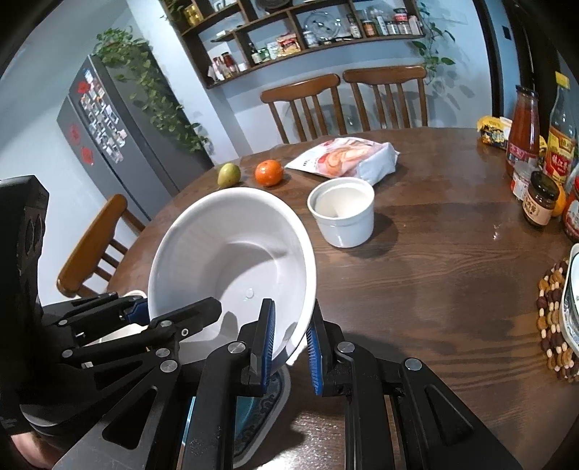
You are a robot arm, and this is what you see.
Relative to the camera, point column 253, row 84 sits at a depth of 43.7 inches.
The front-to-back separation from point column 97, row 239 back to point column 412, row 121 is 18.6 inches.
The range from the camera to point column 345, row 116 is 44.6 inches.
The depth offset of point column 402, row 333 relative to point column 187, row 230 is 1.6 inches.
The vector from point column 97, row 239 to point column 402, row 333 has a length of 32.0 inches.
From the viewpoint of this photo, point column 207, row 264 is 6.4 inches away.
The direct distance between point column 253, row 84 and point column 345, row 116 works out to 23.7 inches.
